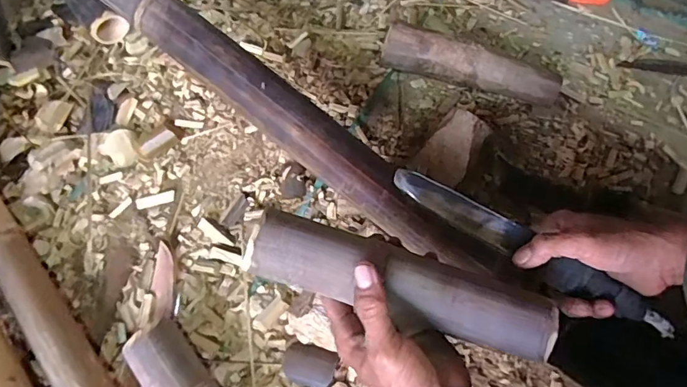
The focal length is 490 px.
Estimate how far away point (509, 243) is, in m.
0.46
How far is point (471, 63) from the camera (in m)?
0.68
